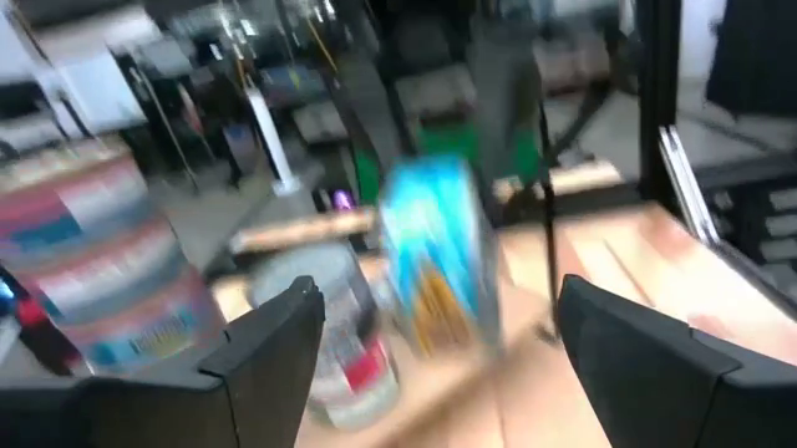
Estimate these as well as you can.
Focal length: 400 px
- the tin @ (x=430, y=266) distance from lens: 6 inches.
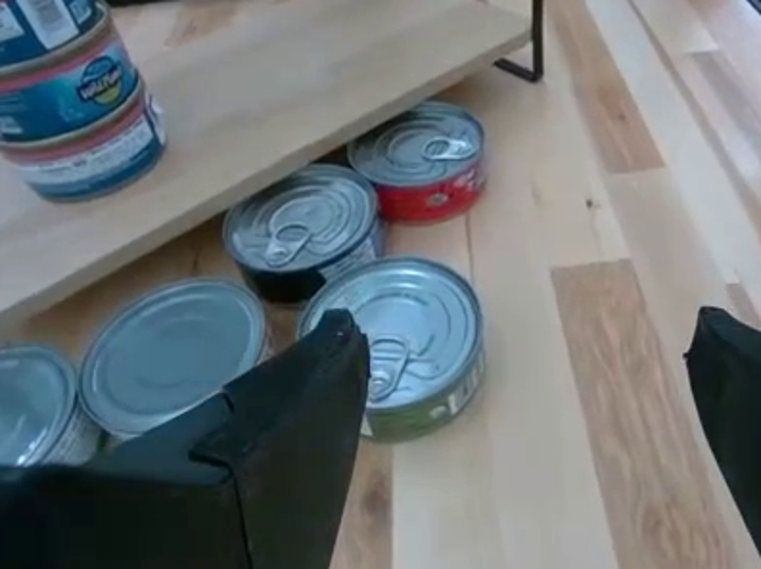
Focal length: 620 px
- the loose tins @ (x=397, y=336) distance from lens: 11 inches.
